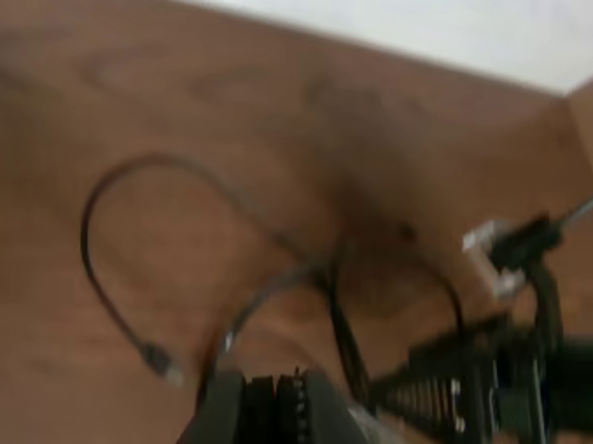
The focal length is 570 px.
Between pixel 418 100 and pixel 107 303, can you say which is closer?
pixel 107 303

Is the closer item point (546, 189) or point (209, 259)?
point (209, 259)

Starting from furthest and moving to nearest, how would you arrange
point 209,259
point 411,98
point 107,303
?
1. point 411,98
2. point 209,259
3. point 107,303

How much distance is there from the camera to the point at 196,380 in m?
0.434

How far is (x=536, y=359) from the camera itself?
31.7 cm

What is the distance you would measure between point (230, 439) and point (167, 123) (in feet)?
1.509

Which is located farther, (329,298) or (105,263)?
(329,298)

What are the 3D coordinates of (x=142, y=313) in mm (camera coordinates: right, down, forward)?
(-117, 69, 428)

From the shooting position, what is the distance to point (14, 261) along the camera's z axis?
388 mm

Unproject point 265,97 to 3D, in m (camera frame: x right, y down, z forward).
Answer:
(-0.033, -0.129, 0.582)

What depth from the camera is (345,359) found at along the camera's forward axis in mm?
521

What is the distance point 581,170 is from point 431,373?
72.0 centimetres

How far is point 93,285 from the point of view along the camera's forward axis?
1.357 feet

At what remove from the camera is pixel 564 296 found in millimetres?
754

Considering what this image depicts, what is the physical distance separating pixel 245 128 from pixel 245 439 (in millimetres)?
493

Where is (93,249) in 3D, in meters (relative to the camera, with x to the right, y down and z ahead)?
(-0.153, 0.020, 0.424)

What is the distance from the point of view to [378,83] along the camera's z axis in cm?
70.0

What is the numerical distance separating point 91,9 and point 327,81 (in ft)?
0.879

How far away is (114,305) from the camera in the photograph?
1.372 feet

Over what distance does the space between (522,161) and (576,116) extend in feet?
0.704

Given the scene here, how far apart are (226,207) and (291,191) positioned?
78mm

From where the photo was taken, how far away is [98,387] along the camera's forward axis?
1.286 feet

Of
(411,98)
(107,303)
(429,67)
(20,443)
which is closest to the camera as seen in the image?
(20,443)
